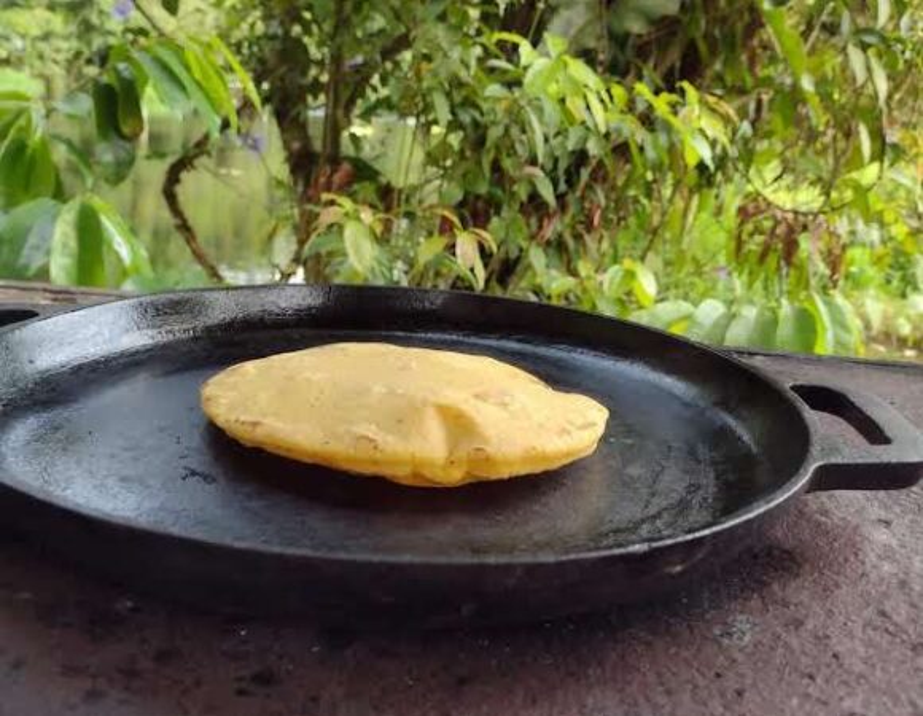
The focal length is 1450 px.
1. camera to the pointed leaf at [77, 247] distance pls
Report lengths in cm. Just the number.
179
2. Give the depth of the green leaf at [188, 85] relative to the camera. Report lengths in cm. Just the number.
181
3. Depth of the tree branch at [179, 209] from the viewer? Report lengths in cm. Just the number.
258
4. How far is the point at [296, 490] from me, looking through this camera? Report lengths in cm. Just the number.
114
